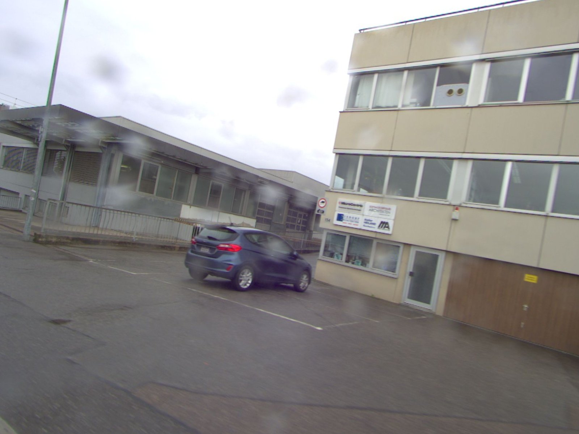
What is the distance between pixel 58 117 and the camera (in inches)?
579

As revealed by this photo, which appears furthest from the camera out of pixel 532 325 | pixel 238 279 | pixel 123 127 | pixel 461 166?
pixel 123 127

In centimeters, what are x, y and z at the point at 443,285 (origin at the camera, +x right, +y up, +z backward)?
(519, -224, -1194)

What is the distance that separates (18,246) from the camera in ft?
32.4

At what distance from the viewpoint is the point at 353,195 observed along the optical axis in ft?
46.5

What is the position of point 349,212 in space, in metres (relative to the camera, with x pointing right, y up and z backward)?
(2.37, 0.17, -14.17)

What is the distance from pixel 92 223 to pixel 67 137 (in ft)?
21.0

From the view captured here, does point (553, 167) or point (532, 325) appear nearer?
point (532, 325)

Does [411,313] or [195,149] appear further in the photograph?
[195,149]

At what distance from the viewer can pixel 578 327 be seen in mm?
9777

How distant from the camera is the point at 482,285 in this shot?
37.0 feet

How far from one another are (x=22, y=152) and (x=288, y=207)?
2187 cm

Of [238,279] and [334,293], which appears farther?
[334,293]

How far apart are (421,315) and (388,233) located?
123 inches

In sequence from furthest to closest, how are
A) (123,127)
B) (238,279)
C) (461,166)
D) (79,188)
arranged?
(79,188)
(123,127)
(461,166)
(238,279)

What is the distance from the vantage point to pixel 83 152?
22168 mm

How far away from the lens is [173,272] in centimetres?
969

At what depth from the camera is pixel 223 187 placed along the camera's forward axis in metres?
26.6

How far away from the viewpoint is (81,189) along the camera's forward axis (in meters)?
21.5

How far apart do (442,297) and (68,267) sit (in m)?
10.9

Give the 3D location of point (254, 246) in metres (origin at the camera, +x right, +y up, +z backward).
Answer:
(-0.83, -0.67, -8.42)

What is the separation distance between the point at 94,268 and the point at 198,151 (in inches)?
662

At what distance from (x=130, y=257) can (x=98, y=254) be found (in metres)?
0.92
